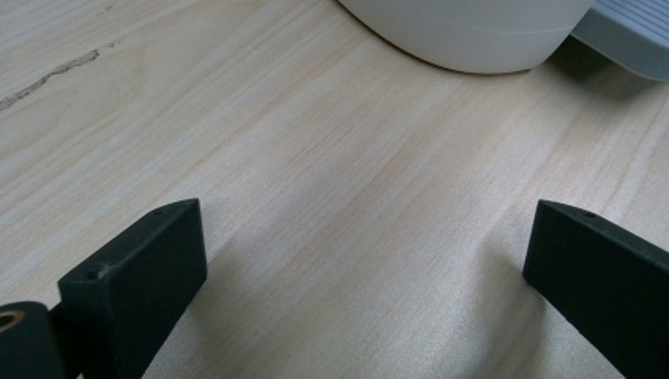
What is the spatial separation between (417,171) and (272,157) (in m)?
0.049

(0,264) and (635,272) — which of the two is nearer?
(635,272)

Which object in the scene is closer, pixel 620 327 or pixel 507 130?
pixel 620 327

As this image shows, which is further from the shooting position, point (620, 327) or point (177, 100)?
point (177, 100)

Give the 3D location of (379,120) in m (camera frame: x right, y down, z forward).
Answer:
(0.016, -0.025, 0.123)

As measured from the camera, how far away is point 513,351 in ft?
0.294

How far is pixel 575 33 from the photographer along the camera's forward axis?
0.115 m

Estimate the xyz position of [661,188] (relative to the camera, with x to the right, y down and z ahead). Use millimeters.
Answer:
(107, 0, 111)

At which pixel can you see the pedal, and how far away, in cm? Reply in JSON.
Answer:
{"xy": [630, 30], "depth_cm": 10.2}

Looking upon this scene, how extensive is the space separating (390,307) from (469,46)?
0.300 ft

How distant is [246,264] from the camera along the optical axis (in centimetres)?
10.0

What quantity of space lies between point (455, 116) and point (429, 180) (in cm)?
2.9

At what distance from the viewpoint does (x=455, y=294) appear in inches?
3.79

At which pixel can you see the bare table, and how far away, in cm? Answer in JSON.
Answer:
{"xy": [316, 196], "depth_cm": 11.0}

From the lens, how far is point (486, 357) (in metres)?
0.089

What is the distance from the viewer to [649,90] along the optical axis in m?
0.129

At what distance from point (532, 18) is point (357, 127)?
6.3 centimetres

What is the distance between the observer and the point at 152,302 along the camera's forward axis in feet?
0.209

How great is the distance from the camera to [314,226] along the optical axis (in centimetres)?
10.5
